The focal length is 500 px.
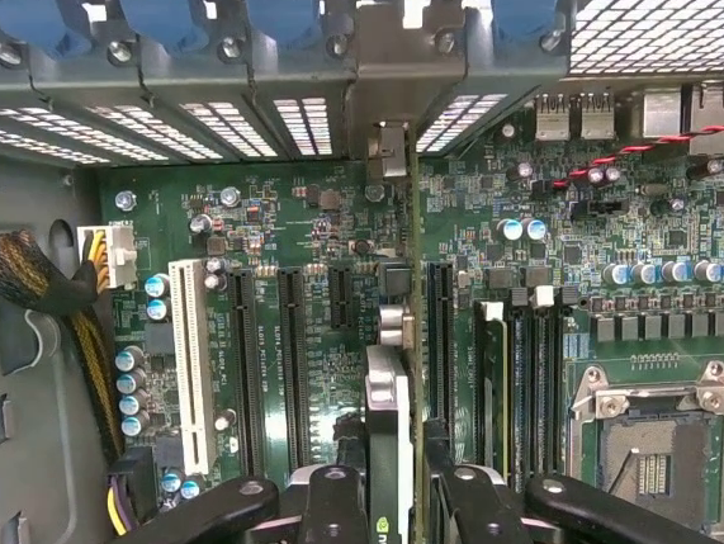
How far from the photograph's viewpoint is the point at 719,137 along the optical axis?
179 mm

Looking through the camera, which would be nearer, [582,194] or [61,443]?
[61,443]

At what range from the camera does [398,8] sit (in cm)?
9.3

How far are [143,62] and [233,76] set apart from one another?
1.6cm

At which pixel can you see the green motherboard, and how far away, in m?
[283,223], 0.205 m

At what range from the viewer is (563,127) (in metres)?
0.19

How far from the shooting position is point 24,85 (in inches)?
3.71

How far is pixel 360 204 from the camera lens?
205mm

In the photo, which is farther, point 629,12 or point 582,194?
point 582,194

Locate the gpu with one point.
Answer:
[402, 351]

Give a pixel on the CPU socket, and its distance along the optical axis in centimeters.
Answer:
(657, 440), 21.6 centimeters

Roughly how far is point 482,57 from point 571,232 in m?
0.13

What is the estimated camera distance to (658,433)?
0.22 meters

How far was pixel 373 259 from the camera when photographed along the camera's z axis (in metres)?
0.21

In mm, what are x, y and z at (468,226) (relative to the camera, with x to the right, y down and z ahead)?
(44, -19, 207)

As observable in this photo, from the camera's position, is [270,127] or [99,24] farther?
[270,127]

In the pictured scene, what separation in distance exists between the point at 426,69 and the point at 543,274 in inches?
5.33

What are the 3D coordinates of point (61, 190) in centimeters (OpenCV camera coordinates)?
(-11.1, -3.0, 18.5)

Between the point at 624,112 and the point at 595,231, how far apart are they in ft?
0.16

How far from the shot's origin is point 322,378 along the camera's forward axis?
21.0cm
